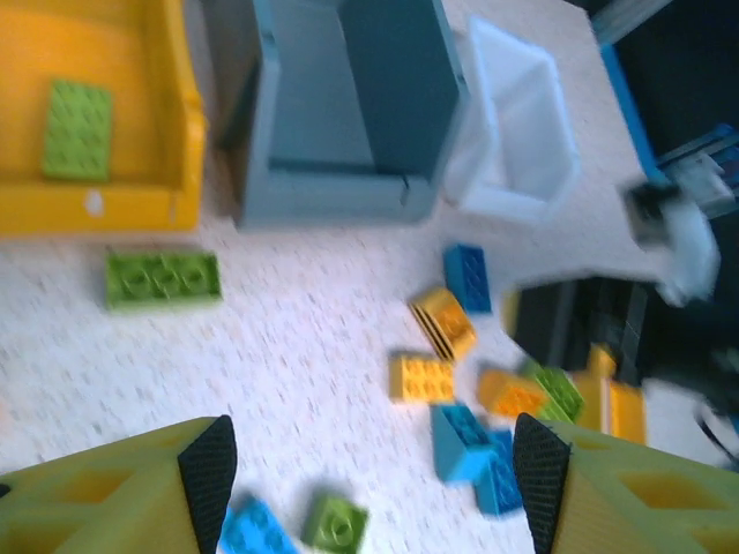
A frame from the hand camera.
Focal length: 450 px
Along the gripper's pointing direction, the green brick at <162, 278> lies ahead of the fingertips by 16.9 cm.
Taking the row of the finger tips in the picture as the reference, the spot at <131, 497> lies below it.
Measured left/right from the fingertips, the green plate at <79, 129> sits 17.9 cm left.
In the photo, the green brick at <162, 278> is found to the left of the gripper.
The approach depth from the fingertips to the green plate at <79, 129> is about 20.7 cm.
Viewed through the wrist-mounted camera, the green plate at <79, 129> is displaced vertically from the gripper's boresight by 3.0 cm up.
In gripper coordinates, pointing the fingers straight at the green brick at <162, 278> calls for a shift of 12.9 cm left and 5.1 cm down.
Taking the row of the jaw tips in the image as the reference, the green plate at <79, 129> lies above it.
